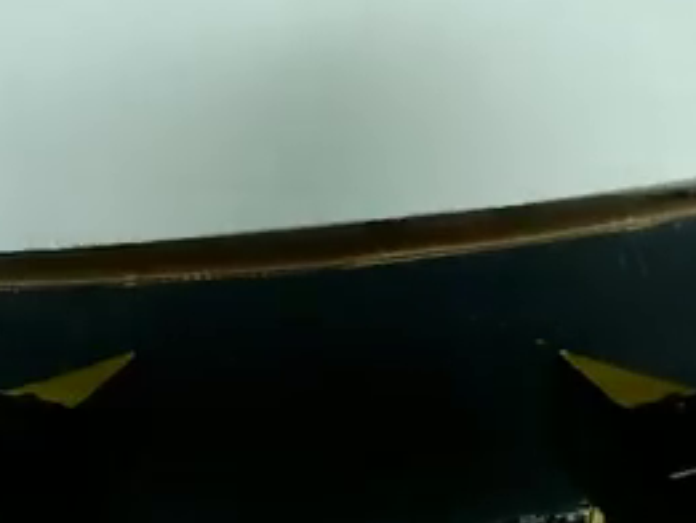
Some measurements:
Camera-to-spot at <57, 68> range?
3.4 in

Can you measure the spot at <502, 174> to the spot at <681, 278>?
3.3 in

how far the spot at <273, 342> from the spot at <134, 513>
2.6 in

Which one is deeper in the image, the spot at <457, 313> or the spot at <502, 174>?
the spot at <457, 313>

